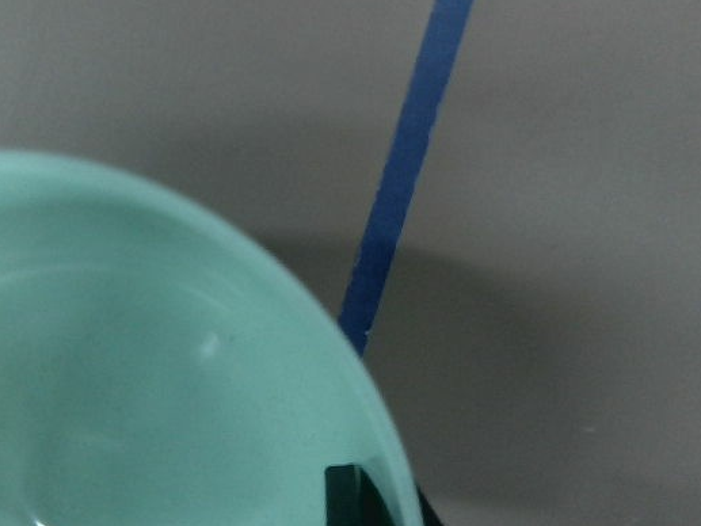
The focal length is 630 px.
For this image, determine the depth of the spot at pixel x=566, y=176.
About 0.172 m from the camera.
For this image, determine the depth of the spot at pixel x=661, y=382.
About 0.178 m from the camera.
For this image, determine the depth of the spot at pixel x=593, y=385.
About 0.178 m from the camera.
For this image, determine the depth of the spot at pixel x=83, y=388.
About 0.164 m from the camera.
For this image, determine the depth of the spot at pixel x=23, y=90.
About 0.170 m from the camera.
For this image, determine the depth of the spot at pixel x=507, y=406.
About 0.178 m from the camera.
